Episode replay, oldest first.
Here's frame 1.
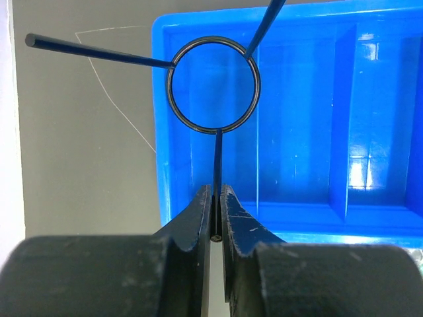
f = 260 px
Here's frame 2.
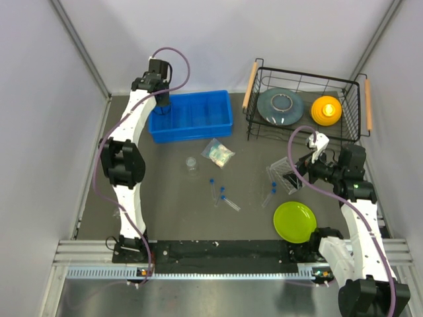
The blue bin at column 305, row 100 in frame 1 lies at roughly 28.1 cm from the camera.
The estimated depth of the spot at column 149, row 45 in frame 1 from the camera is 30.8 cm.
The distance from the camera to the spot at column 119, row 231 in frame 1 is 35.3 cm.
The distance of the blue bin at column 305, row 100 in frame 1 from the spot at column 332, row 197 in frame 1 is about 11.1 cm.
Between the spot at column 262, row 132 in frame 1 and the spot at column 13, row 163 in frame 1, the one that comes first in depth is the spot at column 262, row 132 in frame 1.
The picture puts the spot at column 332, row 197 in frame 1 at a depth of 28.0 cm.
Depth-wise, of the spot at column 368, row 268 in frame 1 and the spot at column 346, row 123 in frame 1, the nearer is the spot at column 368, row 268 in frame 1.
